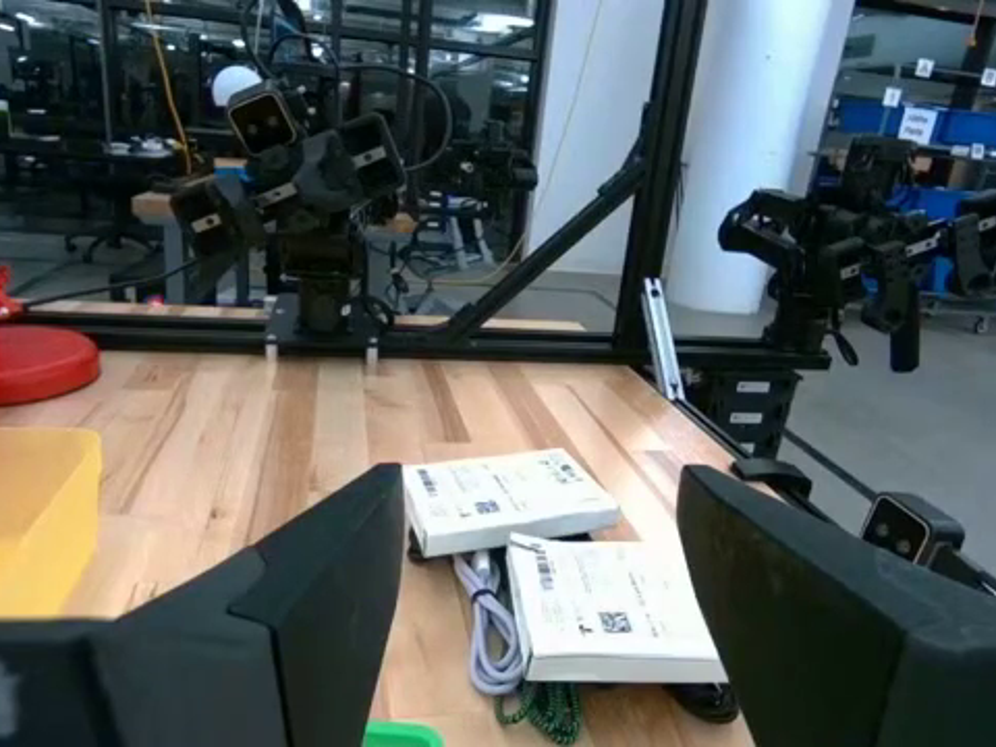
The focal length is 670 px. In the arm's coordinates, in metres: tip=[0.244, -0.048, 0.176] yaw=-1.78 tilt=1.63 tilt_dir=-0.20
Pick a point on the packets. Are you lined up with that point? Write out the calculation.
Packets: at (507, 494)
Spot straight below the gripper: below the picture
Error right in the picture ≈ 0.014 m
Error up in the picture ≈ 0.271 m
Picture right, in the arm's axes = (cos(yaw), sin(yaw)) = (cos(-1.78), sin(-1.78)) = (-0.208, -0.978)
Picture up, in the arm's axes = (-sin(yaw), cos(yaw)) = (0.978, -0.208)
Move = error right × picture right + error up × picture up = 0.014 × (-0.208, -0.978) + 0.271 × (0.978, -0.208) = (0.262, -0.070) m
Target = tip + move = (0.244, -0.048) + (0.262, -0.070) = (0.506, -0.118) m
Length of the move = √(0.262² + (-0.070)²) = 0.271 m
Lined up (within 0.02 m)? 0.271 ≥ 0.02, so no
